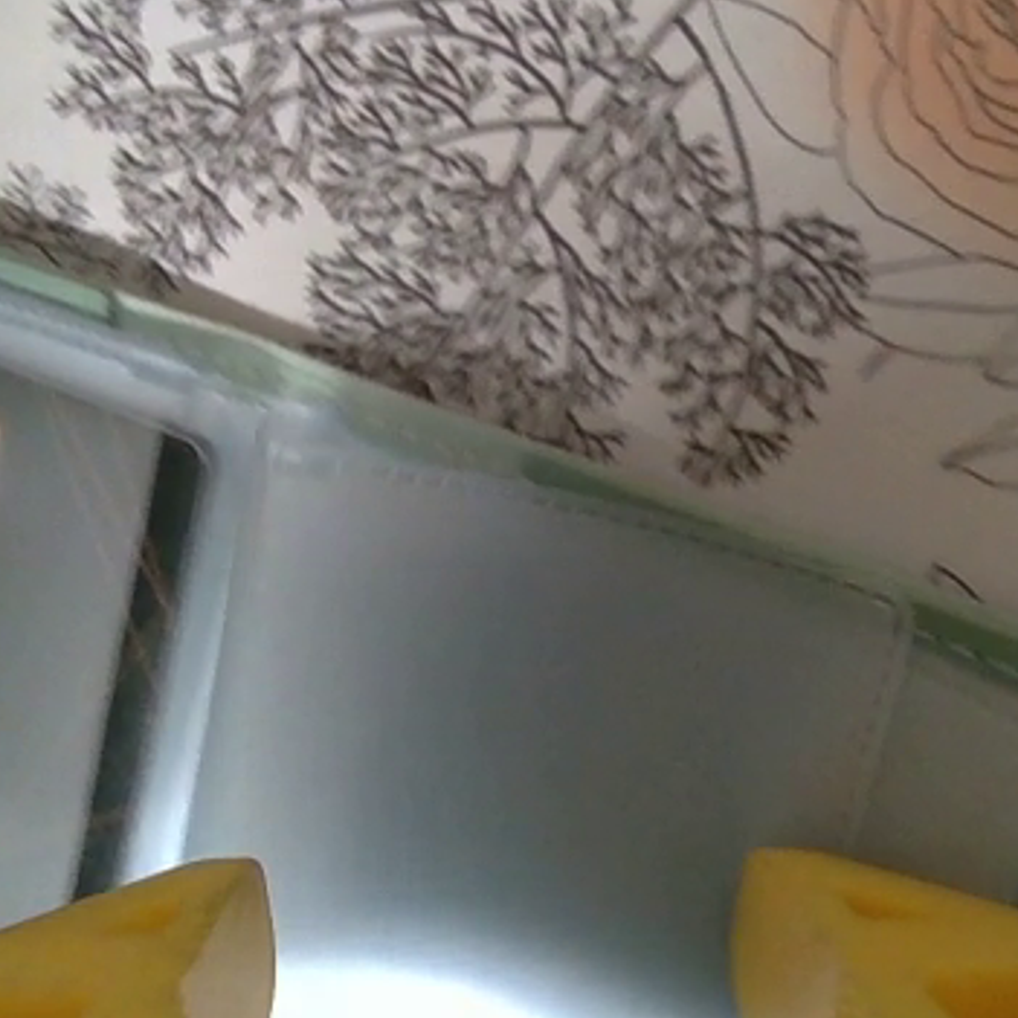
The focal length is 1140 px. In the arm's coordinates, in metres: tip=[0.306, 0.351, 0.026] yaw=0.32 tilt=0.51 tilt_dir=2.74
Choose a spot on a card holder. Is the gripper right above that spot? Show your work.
Card holder: pixel (575, 709)
Going straight down, the gripper lands at: (547, 860)
Error right in the picture ≈ 0.003 m
Error up in the picture ≈ 0.015 m
Picture right, in the arm's axes = (cos(yaw), sin(yaw)) = (cos(0.32), sin(0.32)) = (0.949, 0.315)
Picture up, in the arm's axes = (-sin(yaw), cos(yaw)) = (-0.315, 0.949)
Move = error right × picture right + error up × picture up = 0.003 × (0.949, 0.315) + 0.015 × (-0.315, 0.949) = (-0.002, 0.015) m
Goal = tip + move = (0.306, 0.351) + (-0.002, 0.015) = (0.304, 0.366) m
Distance to move = √((-0.002)² + 0.015²) = 0.015 m
Lined up (within 0.02 m)? 0.015 < 0.02, so yes
